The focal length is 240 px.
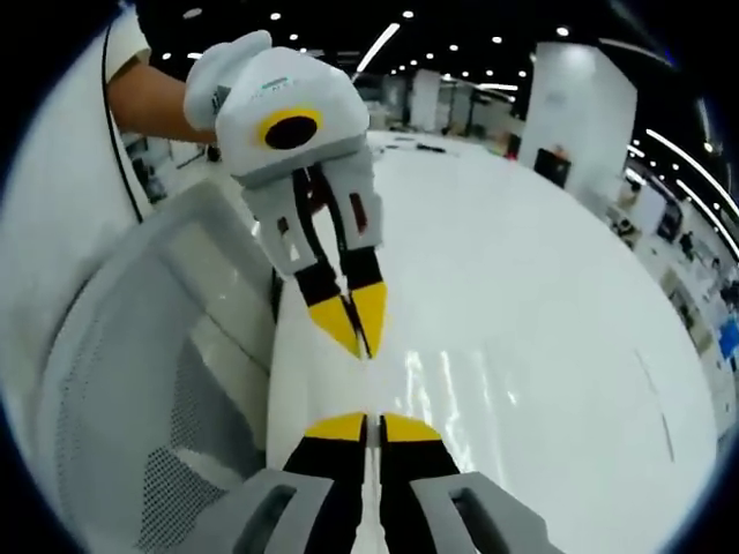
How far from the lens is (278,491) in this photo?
4.7 cm

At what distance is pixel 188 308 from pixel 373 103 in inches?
199.36

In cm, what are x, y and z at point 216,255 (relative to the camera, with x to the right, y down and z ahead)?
(-17.6, -4.4, 23.9)

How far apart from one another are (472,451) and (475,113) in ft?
17.321

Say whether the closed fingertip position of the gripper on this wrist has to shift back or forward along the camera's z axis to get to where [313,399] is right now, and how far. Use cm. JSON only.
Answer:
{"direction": "forward", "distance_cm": 6.9}

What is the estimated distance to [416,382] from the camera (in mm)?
213

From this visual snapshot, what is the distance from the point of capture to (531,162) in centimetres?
191.8

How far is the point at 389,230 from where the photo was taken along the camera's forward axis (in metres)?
0.394

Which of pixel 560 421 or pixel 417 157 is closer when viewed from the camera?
pixel 560 421

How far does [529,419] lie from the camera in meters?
0.180

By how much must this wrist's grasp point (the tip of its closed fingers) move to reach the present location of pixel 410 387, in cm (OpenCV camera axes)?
(2.6, 3.0, 8.2)

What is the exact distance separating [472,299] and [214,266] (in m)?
0.315

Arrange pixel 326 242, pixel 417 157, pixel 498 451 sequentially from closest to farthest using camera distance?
pixel 498 451, pixel 326 242, pixel 417 157

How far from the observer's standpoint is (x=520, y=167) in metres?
1.013

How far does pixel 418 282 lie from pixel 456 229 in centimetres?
17.6

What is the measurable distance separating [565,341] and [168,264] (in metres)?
0.472

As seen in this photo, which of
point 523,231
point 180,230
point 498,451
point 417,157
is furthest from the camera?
point 417,157

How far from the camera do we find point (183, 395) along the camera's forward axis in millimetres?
147

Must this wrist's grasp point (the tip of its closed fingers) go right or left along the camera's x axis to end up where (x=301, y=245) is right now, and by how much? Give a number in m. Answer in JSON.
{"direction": "left", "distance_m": 0.050}

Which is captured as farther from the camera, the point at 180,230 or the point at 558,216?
the point at 558,216

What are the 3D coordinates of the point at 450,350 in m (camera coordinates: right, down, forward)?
(0.084, 0.059, 0.239)

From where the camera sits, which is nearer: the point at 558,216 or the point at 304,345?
the point at 304,345

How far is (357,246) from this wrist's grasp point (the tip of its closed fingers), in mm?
86

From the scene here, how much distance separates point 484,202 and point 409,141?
759 mm

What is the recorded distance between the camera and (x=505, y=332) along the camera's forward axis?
256 millimetres

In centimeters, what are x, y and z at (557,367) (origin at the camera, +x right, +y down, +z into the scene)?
(22.6, 8.9, 22.0)

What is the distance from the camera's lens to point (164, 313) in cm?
16.2
